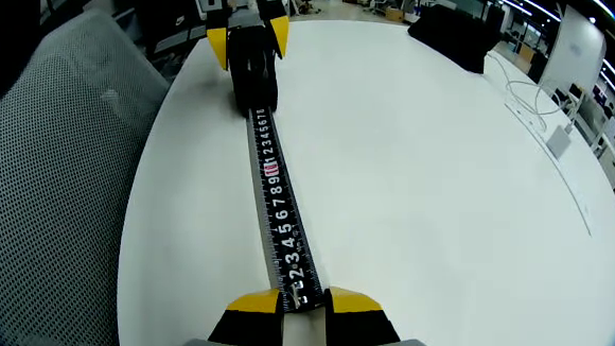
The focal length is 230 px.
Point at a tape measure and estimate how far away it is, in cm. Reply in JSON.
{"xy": [293, 271], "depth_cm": 12.2}
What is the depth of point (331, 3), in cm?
381.4
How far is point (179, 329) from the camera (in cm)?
10.9
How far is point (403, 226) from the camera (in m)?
0.149
